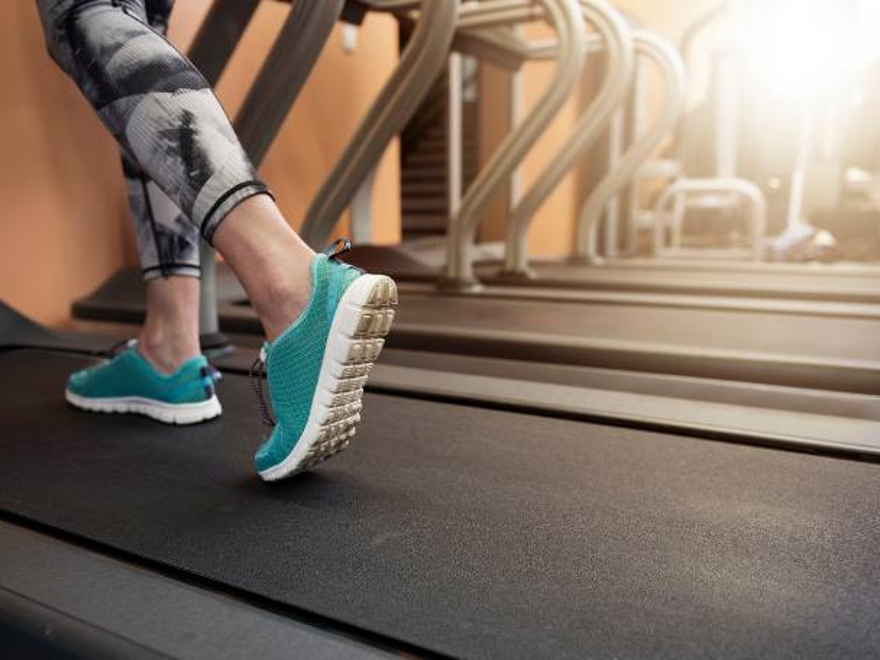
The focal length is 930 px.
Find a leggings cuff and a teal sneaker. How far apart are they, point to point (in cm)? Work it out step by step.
Leggings cuff: at (230, 204), depth ≈ 99.9 cm
Teal sneaker: at (320, 366), depth ≈ 97.0 cm
Gap in the image plane ≈ 20.0 cm
Depth gap = 99.9 − 97.0 = 2.9 cm
Total distance = √(gap in the image plane² + depth gap²) = √(20.0² + 2.9²) = 20.2 cm
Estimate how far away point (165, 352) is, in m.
1.325
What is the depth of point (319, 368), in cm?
97.2
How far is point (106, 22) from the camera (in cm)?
105.4
